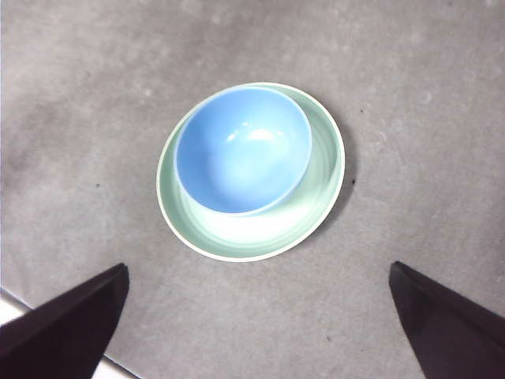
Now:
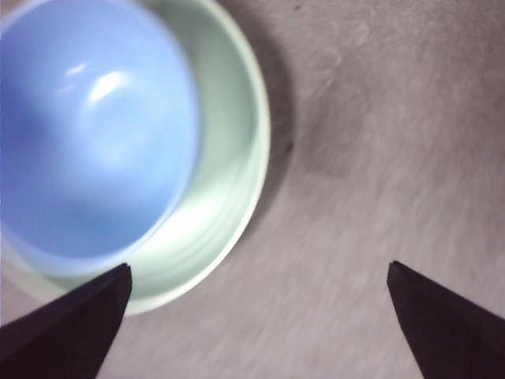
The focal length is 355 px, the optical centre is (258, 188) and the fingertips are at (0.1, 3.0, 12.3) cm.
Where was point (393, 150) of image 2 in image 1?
[418, 186]
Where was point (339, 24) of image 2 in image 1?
[385, 120]
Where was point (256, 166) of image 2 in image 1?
[335, 187]
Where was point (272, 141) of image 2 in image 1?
[344, 176]
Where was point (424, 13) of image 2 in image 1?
[434, 118]
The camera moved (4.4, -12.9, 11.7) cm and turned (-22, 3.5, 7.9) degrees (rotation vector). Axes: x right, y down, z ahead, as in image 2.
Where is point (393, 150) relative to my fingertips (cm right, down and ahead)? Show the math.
Match in image 1: (418, 186)
Lens distortion: small
Without the rotation = (418, 186) rotated by (22, -3.5, -7.9) degrees = (394, 22)
Shift in y = 22 − 150 = -128 px
Pixels from centre = 22 − 188 = -166 px
Depth = (focal length × move down − pixels from centre × move ahead) / shift = (355 × (-12.9) − (-166) × 11.7) / (-128) = (-4579.5 − (-1942.2)) / (-128) = -2637.3 / (-128) = 20.6 cm
Right of the camera = (x − centre x) × depth / focal length = (393 − 258) × 20.6 / 355 = 7.8 cm
Down from the camera = (y − centre y) × depth / focal length = (150 − 188) × 20.6 / 355 = -2.2 cm
Offset = (right, down, depth) − fingertips = (7.8, -2.2, 20.6) − (0.1, 3.0, 12.3) = (7.7, -5.2, 8.3) cm
Would closing now pinch that exact spot? no
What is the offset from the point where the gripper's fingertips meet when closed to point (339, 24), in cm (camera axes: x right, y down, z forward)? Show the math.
Match in image 1: (385, 120)
Lens distortion: small
Without the rotation = (385, 120) rotated by (22, -3.5, -7.9) degrees = (358, -57)
Shift in y = -57 − 24 = -81 px
Pixels from centre = -57 − 188 = -245 px
Depth = (focal length × move down − pixels from centre × move ahead) / shift = (355 × (-12.9) − (-245) × 11.7) / (-81) = (-4579.5 − (-2866.5)) / (-81) = -1713 / (-81) = 21.1 cm
Right of the camera = (x − centre x) × depth / focal length = (339 − 258) × 21.1 / 355 = 4.8 cm
Down from the camera = (y − centre y) × depth / focal length = (24 − 188) × 21.1 / 355 = -9.7 cm
Offset = (right, down, depth) − fingertips = (4.8, -9.7, 21.1) − (0.1, 3.0, 12.3) = (4.7, -12.7, 8.8) cm
Would closing now pinch that exact spot? no
